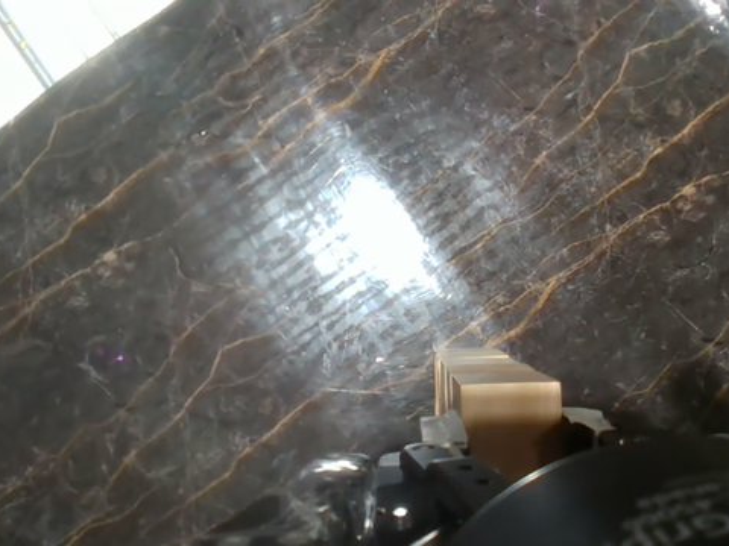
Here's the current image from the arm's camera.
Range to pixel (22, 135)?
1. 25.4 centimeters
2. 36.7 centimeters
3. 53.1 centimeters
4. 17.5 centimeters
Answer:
2
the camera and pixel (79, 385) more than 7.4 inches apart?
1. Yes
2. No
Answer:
1
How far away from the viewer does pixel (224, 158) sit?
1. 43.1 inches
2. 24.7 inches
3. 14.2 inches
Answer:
3
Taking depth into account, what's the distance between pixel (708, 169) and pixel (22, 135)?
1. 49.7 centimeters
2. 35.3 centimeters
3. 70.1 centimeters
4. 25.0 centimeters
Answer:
2
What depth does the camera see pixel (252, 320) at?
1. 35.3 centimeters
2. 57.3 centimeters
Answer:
1
